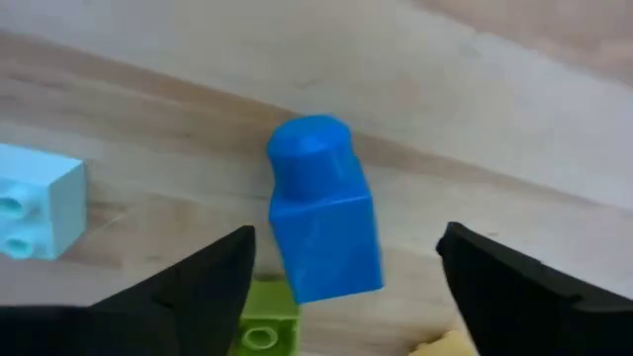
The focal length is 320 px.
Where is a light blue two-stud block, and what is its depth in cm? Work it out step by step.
Position in the image: (35, 212)
Opposite edges: (43, 151), (43, 259)
Apparent size = 259 - 151 = 108 px
Physical size ~ 3.8 cm
Depth = focal length * physical size / apparent size = 320 * 3.8 / 108 = 11.3 cm
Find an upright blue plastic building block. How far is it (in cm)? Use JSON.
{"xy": [321, 210], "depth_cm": 9.1}
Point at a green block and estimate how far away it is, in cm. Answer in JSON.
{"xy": [262, 326], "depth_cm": 13.0}
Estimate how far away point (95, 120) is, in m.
0.111
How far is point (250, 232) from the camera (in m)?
0.101
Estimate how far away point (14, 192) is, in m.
0.099
